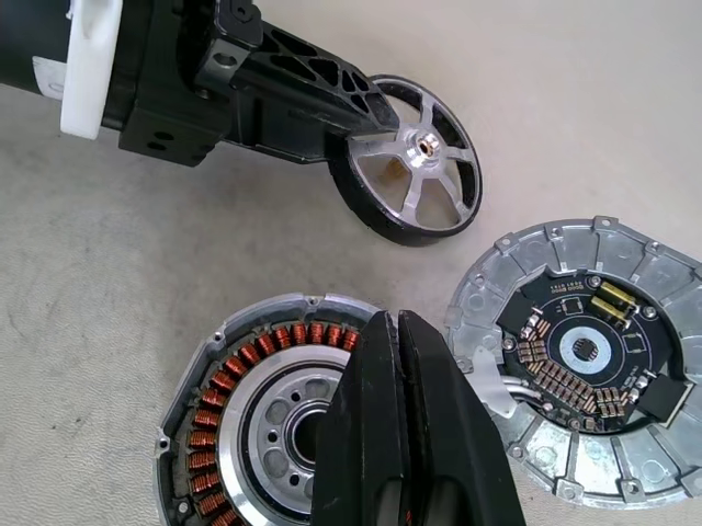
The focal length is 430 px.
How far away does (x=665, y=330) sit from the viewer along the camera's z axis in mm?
137

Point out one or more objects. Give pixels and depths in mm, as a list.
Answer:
- spoked rotor [419, 166]: 199 mm
- lid [527, 256]: 153 mm
- motor housing [236, 406]: 131 mm

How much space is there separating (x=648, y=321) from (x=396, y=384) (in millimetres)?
110

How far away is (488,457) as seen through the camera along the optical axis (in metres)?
0.063

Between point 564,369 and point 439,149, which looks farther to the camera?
point 439,149

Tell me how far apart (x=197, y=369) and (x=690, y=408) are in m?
0.147

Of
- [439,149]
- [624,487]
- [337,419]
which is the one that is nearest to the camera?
[337,419]

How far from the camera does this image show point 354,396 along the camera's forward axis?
72 millimetres

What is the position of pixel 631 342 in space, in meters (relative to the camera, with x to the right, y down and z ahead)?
(0.092, 0.027, 0.138)

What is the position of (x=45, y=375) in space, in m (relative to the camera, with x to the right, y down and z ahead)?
(-0.100, 0.038, 0.141)

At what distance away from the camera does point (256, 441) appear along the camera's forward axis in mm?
126

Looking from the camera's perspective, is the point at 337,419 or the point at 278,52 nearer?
the point at 337,419

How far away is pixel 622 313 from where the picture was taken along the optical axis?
0.460ft

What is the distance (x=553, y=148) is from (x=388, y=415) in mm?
264

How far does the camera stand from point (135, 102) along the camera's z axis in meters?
0.123

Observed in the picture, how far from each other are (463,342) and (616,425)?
5.2 cm

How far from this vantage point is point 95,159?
0.187 m

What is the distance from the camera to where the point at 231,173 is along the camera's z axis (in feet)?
0.662
